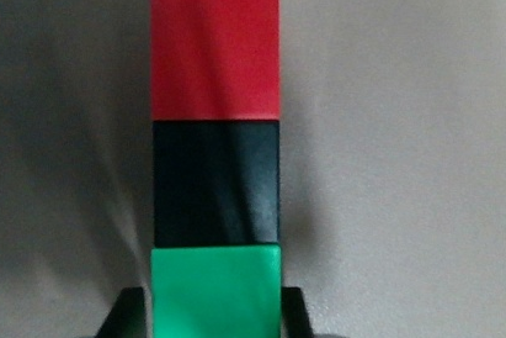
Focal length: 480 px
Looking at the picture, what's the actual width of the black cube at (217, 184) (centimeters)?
3.4 cm
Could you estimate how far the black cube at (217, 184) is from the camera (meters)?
0.127 m
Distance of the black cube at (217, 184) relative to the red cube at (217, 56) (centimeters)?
3.4 cm
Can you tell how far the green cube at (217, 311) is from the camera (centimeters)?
12.8 cm
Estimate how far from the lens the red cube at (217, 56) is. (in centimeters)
12.5 cm
